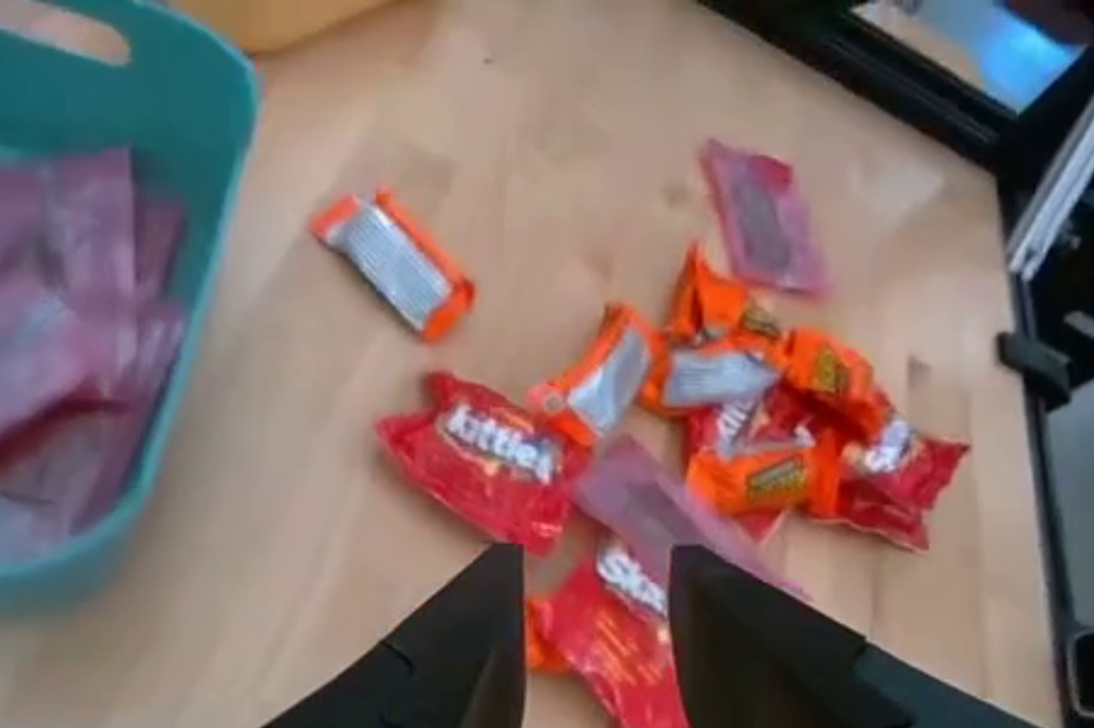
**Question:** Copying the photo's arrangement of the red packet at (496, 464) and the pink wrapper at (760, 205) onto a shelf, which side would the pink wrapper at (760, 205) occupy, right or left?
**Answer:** right

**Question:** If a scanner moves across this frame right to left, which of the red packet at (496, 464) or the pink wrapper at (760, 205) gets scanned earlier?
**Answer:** the pink wrapper

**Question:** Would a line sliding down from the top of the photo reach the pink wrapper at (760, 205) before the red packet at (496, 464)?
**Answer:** yes

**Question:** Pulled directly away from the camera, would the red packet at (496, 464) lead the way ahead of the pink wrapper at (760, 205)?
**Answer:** no

